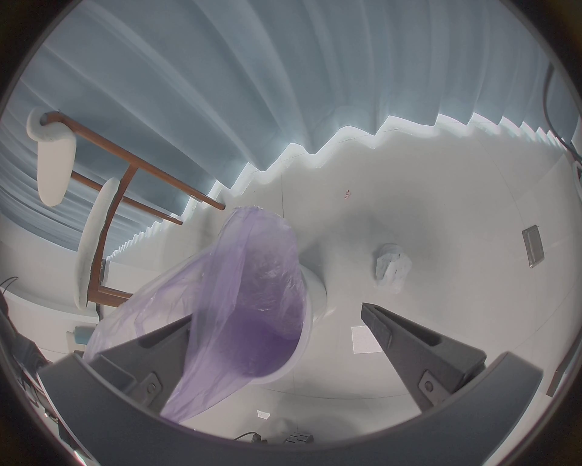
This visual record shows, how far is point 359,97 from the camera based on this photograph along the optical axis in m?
0.351

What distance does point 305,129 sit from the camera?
0.414m

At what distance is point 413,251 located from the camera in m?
0.328

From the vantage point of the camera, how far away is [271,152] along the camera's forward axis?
0.535 metres

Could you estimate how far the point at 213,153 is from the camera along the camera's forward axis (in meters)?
0.505

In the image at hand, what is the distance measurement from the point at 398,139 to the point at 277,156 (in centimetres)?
44.6

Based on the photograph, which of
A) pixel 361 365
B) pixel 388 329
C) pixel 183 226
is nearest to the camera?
pixel 388 329

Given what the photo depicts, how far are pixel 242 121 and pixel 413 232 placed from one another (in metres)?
0.564

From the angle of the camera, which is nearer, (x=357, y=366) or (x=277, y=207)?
(x=357, y=366)

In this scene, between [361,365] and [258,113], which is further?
[258,113]

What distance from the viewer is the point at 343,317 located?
0.349m

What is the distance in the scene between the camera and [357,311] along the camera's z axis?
0.342 metres

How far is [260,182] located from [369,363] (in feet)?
2.257

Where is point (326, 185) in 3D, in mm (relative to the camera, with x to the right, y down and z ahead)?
(116, -153, 487)

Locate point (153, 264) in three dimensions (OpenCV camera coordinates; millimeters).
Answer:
(-889, 202, 817)

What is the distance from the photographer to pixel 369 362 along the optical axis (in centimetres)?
28.5

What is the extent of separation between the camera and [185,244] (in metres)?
0.706

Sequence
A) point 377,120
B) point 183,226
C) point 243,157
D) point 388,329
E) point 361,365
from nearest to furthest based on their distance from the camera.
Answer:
point 388,329
point 361,365
point 377,120
point 243,157
point 183,226

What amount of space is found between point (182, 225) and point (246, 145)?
61.5 centimetres

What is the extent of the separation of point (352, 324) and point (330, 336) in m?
0.065

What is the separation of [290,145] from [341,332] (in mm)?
688

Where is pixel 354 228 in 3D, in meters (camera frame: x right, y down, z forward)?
(0.176, -0.012, 0.409)

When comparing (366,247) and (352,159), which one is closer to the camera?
(366,247)
